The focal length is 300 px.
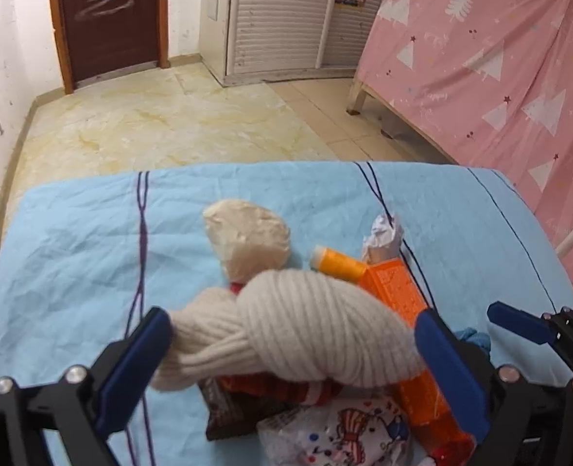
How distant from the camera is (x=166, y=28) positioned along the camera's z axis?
1806 millimetres

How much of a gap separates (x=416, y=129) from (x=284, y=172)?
4.842ft

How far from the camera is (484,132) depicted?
3.709 feet

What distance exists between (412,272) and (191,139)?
4.948ft

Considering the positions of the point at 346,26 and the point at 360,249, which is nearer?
the point at 360,249

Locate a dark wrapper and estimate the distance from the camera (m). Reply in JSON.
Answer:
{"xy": [229, 416], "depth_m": 0.129}

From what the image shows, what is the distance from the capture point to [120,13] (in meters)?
1.526

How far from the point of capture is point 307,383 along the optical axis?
128mm

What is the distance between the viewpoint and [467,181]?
309 mm

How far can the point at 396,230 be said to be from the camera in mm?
205

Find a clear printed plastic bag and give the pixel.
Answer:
(331,459)

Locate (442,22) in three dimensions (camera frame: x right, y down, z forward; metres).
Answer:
(0.787, -1.071, 1.086)

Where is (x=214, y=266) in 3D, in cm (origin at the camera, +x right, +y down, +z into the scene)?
(-4.9, 2.3, 19.8)

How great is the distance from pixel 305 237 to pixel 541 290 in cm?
25.9

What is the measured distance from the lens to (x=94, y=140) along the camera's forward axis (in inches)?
55.62

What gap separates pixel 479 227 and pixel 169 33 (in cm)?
252.6

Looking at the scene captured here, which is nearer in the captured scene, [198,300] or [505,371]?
[505,371]

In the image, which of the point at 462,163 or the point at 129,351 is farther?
the point at 462,163

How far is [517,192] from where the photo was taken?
1.053 ft
